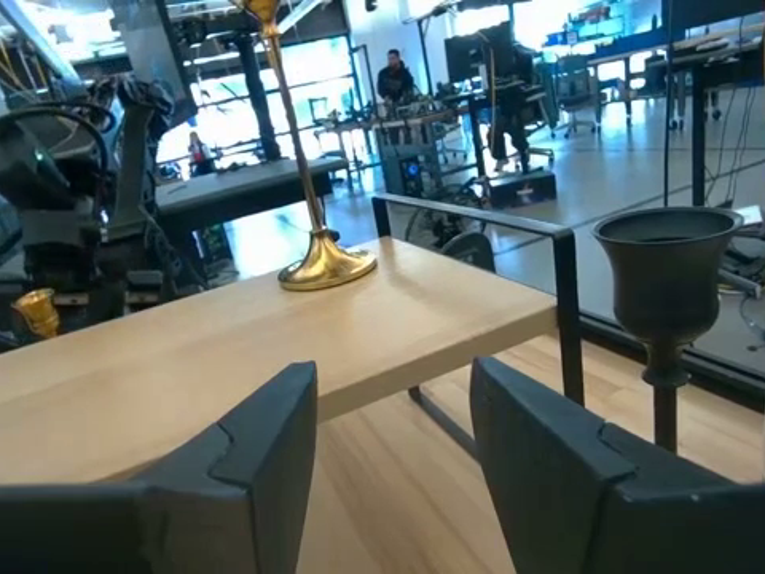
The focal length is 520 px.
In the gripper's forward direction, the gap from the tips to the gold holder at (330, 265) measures 8.6 in.
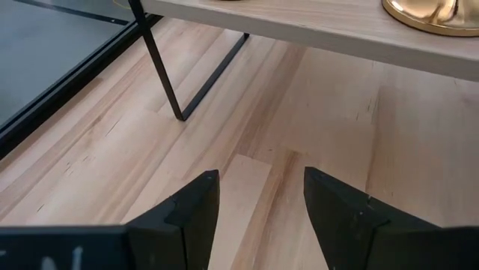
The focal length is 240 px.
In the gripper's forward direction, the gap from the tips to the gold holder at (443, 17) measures 1.9 in.
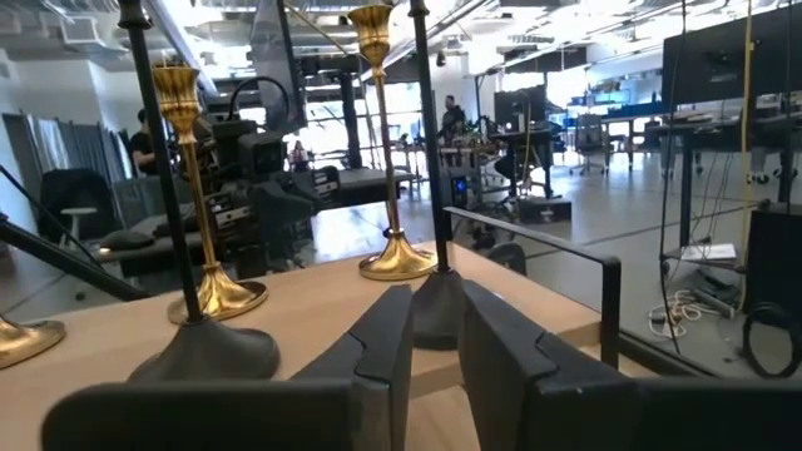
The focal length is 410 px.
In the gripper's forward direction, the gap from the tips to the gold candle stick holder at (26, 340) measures 4.5 in.
